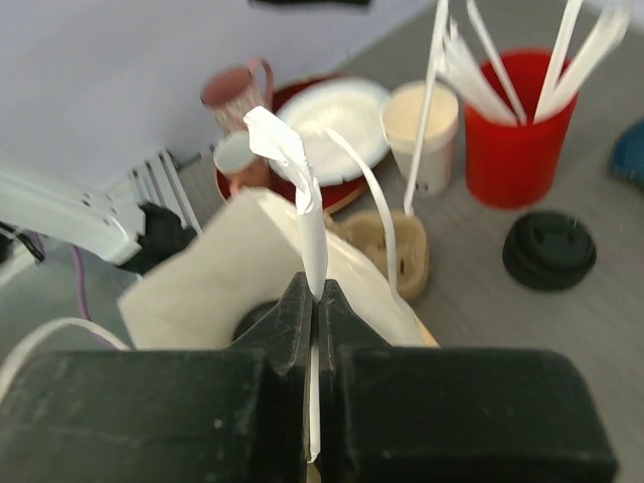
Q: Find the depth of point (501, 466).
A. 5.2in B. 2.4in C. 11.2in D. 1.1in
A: D
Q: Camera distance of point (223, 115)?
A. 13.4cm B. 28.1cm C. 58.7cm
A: C
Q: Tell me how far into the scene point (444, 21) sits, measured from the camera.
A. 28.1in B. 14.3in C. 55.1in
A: B
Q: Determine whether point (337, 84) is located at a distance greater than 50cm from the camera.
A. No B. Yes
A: B
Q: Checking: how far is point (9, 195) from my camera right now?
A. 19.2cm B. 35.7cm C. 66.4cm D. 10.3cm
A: B
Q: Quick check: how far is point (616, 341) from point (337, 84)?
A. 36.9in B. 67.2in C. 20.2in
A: C
